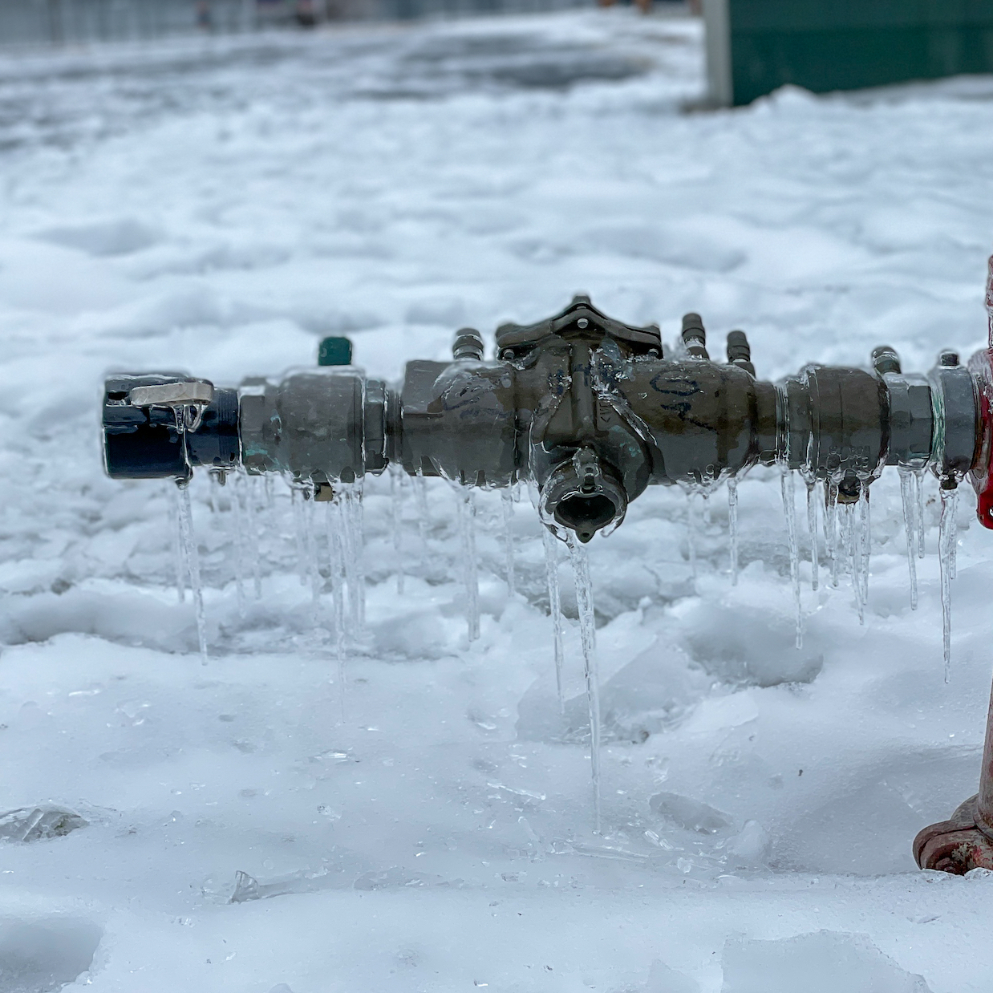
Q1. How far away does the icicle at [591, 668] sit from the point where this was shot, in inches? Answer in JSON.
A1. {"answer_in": 82.3}

